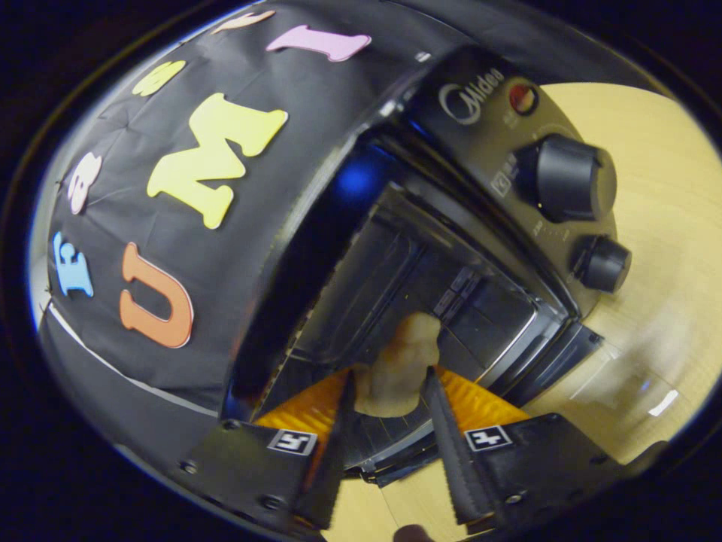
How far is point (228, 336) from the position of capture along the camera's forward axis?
53.3 cm

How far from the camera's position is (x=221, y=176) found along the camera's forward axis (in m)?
0.445

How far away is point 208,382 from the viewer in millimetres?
556

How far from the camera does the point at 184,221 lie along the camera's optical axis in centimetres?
45.2

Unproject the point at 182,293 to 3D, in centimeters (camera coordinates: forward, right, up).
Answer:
(48.7, -45.9, -5.9)

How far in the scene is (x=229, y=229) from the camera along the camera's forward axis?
0.484m

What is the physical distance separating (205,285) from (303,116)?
50.1cm

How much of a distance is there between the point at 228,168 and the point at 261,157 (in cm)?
8.4

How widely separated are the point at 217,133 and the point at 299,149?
0.229m

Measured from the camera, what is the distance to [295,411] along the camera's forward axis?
7.7cm

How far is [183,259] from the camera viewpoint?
472 mm

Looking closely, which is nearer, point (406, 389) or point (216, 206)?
point (406, 389)

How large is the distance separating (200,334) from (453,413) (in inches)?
26.18

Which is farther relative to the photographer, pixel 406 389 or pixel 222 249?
pixel 222 249

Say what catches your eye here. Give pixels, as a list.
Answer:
- bread [403, 354]

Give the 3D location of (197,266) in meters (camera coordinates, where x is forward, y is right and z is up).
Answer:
(0.486, -0.399, 0.016)

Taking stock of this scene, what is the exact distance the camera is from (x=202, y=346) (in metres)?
0.530

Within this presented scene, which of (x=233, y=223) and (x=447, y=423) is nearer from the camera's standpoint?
(x=447, y=423)
